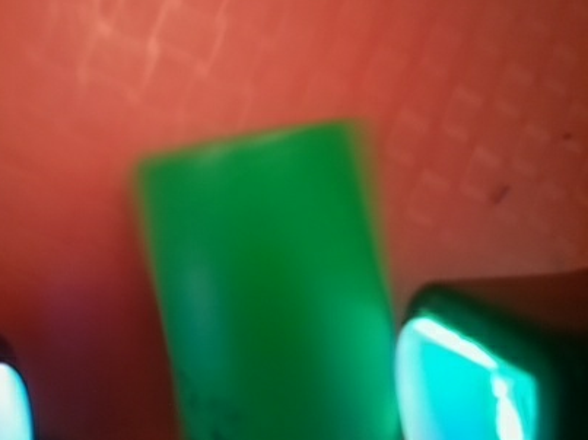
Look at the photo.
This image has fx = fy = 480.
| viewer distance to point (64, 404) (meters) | 0.08 |
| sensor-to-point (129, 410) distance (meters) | 0.09 |
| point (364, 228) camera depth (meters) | 0.09 |
